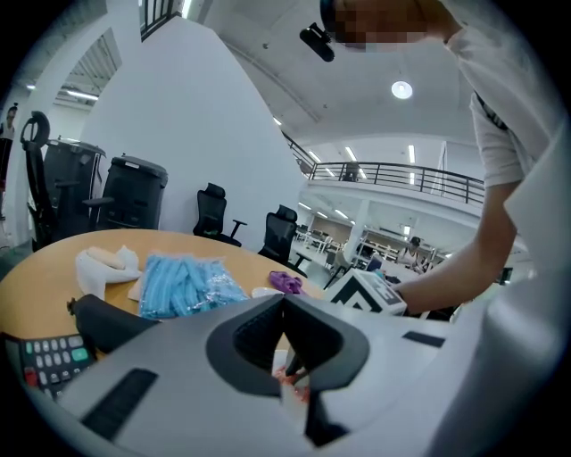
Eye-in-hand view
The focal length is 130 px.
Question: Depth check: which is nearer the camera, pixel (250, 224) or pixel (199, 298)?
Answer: pixel (199, 298)

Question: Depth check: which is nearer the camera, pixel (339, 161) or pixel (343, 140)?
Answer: pixel (343, 140)

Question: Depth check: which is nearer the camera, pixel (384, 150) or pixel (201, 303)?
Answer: pixel (201, 303)

